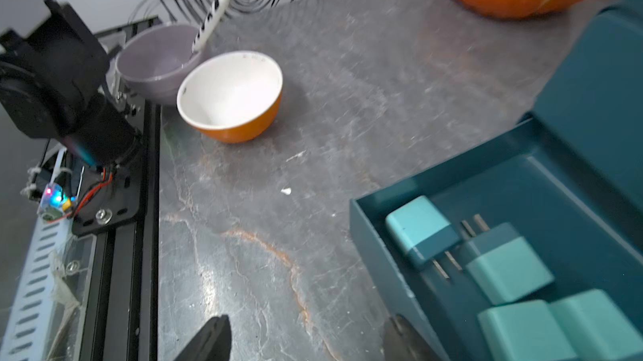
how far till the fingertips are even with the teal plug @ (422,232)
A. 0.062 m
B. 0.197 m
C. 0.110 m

C.

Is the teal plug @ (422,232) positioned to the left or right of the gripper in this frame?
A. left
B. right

B.

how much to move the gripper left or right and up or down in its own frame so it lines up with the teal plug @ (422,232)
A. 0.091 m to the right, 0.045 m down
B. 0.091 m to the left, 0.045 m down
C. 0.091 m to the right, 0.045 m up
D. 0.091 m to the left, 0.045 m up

A.

